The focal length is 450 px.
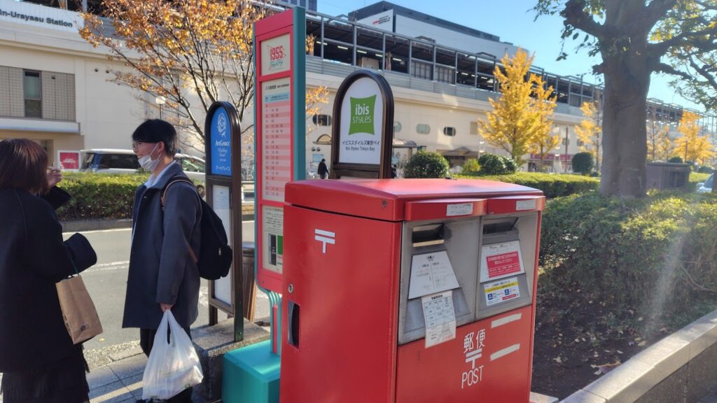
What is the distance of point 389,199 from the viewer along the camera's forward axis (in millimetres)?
1620

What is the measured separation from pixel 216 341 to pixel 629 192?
6.33m

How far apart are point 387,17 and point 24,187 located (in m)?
56.4

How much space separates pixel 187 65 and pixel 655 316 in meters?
11.2

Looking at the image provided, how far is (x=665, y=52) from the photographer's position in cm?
676

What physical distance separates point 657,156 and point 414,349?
4299 cm

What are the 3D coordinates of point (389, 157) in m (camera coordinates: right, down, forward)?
(0.19, -0.26, 2.68)

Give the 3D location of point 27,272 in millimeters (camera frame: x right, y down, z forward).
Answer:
(-1588, 341, 2166)

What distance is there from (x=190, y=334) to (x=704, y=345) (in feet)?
12.5

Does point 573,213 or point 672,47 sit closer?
point 573,213

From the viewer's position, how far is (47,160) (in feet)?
7.57

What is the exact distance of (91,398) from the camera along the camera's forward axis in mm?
3055

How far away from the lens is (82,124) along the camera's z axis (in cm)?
2169

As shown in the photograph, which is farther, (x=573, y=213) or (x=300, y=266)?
(x=573, y=213)

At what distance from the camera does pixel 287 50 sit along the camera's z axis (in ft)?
9.14

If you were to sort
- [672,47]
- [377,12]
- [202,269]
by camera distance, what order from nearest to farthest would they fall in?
[202,269] → [672,47] → [377,12]

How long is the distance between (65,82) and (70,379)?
23765 millimetres

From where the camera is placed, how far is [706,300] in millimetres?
4344

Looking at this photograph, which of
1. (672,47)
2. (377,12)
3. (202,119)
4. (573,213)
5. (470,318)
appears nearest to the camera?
(470,318)

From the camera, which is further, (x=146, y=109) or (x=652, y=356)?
(x=146, y=109)

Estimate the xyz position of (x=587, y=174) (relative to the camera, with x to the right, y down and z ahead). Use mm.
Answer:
(14630, -1725, 28875)

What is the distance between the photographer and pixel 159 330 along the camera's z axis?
2.35 m

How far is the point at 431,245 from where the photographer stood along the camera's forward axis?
1808 mm
